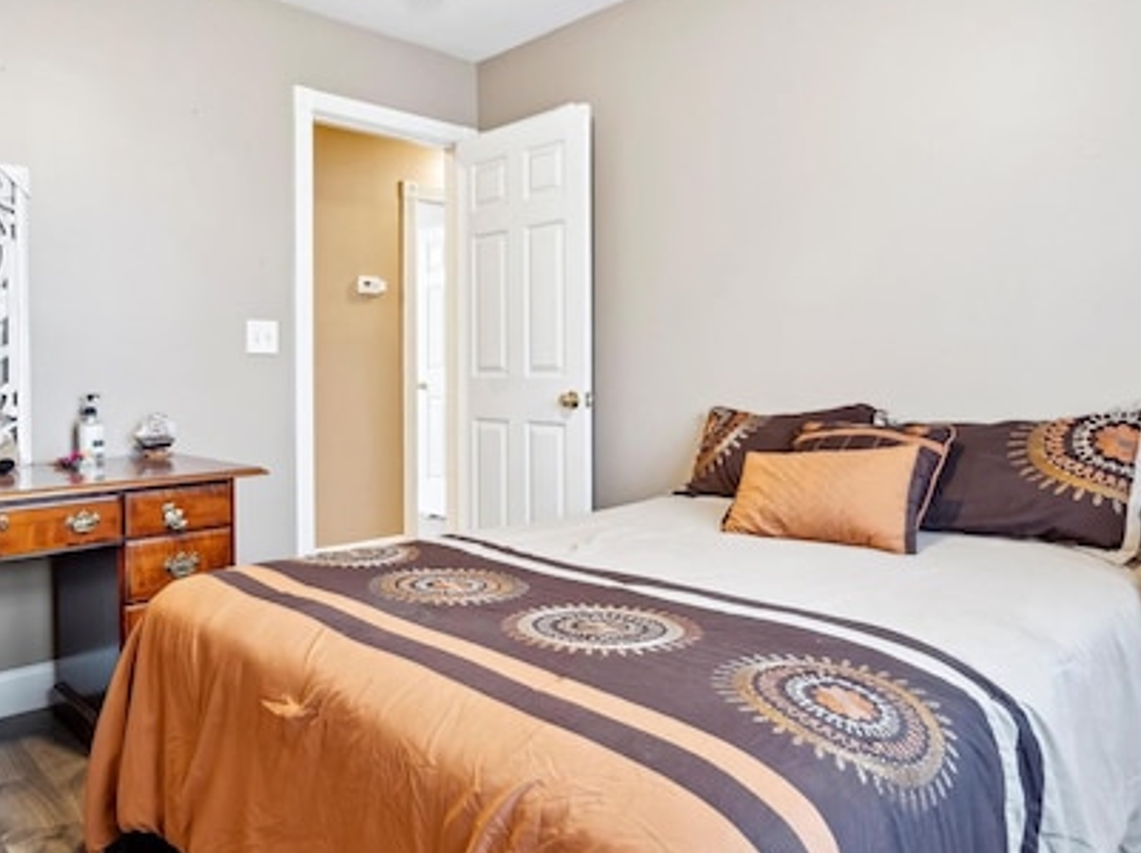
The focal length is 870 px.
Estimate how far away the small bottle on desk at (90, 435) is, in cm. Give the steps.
Edge pixels: (90, 392), (90, 468)
True size: about 24.1 cm
Size in the image = 468 - 392 = 76 px
Depth = focal length * true size / size in the image = 870 * 24.1 / 76 = 275.9 cm
